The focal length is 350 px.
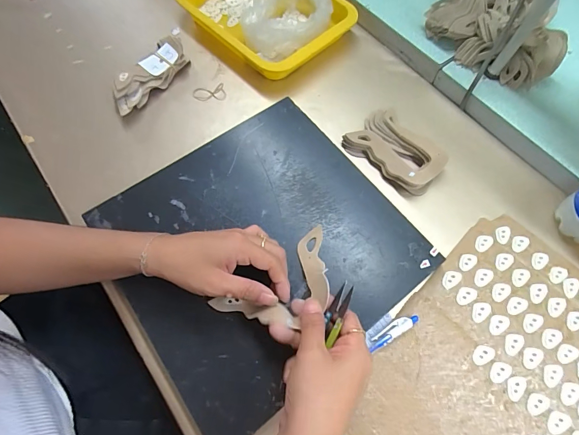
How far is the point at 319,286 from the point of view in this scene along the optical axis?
337mm

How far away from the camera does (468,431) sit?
0.35 metres

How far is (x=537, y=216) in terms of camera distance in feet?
1.44

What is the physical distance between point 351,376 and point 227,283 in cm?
13.1

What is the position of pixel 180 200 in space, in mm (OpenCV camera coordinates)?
(-130, -21, 427)

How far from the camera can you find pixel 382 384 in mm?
366

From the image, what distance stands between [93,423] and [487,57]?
638mm

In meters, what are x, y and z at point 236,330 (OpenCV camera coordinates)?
(-0.053, 0.115, 0.369)

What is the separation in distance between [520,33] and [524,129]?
0.417 ft

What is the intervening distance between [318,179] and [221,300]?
7.17 inches

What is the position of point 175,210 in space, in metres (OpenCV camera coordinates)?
(-0.135, -0.010, 0.425)

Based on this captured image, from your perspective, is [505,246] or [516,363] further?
[505,246]

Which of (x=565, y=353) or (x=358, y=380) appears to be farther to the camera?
(x=565, y=353)

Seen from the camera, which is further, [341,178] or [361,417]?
[341,178]

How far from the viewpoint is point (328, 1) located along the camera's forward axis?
52.2cm

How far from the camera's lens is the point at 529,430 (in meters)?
0.34

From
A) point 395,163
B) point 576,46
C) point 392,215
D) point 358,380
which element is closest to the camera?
point 358,380

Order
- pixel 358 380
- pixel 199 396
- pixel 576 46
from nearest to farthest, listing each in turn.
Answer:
pixel 358 380 → pixel 199 396 → pixel 576 46

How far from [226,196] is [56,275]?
0.19 meters

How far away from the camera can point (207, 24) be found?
0.52 m

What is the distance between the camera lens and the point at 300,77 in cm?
51.8

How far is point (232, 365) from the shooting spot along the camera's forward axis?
1.178 ft

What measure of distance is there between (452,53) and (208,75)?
0.37 m
